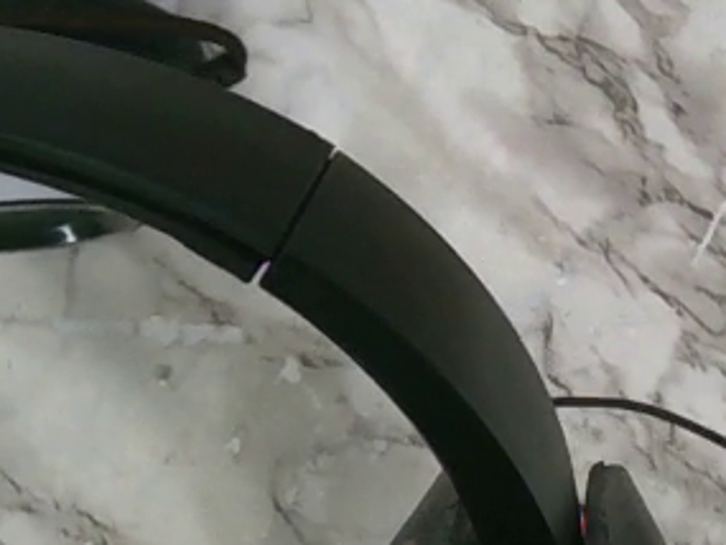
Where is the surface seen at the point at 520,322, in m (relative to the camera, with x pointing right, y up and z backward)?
(0.048, -0.015, -0.329)

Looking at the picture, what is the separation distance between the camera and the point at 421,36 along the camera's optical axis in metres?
0.348

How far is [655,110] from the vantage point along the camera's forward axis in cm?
33.0

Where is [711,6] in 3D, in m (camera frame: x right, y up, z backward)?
(0.107, 0.082, -0.330)

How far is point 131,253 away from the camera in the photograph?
35.8 cm

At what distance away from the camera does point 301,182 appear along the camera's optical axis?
0.104 m

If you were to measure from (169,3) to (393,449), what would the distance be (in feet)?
0.462

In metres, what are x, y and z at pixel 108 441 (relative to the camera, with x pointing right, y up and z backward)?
(-0.075, -0.052, -0.352)

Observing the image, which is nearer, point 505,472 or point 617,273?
point 505,472

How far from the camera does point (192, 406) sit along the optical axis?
348 mm

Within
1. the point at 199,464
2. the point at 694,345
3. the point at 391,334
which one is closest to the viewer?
the point at 391,334

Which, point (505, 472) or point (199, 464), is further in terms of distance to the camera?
point (199, 464)

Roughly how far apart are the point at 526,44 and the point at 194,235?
26.1 cm

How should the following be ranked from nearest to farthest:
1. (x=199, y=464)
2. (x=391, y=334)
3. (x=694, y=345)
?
1. (x=391, y=334)
2. (x=694, y=345)
3. (x=199, y=464)

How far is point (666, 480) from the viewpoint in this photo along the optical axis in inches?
12.37

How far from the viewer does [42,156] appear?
0.097m

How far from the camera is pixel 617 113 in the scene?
0.332 meters

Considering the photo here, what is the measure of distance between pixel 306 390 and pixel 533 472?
0.237 meters

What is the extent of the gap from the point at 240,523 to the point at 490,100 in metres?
0.148

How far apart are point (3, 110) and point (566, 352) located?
24.5cm

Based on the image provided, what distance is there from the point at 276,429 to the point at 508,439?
243 mm

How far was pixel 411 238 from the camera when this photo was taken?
11.1 centimetres
